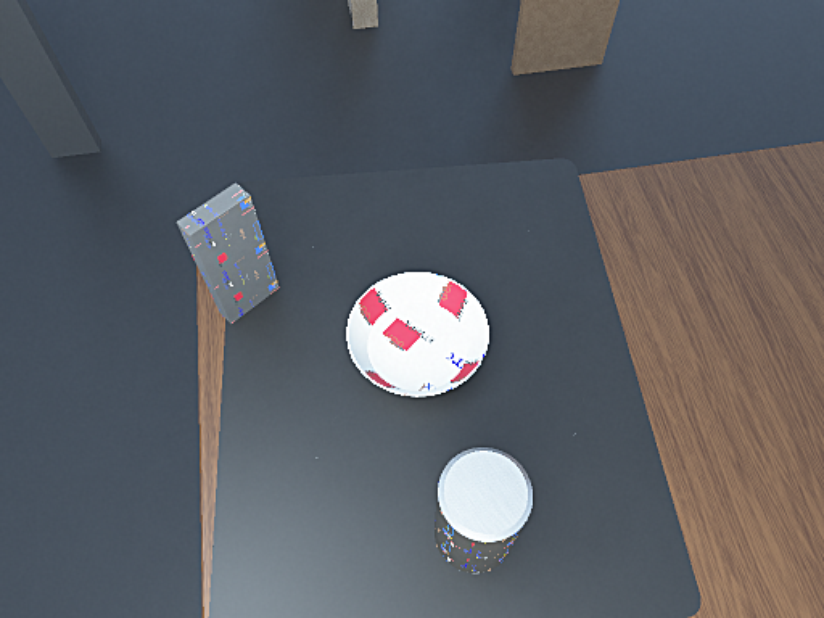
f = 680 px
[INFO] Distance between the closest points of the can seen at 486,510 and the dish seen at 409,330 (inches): 3
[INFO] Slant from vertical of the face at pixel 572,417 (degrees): 90
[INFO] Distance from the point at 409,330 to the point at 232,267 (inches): 7
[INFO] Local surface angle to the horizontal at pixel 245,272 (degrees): 90
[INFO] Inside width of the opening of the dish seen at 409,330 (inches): 5
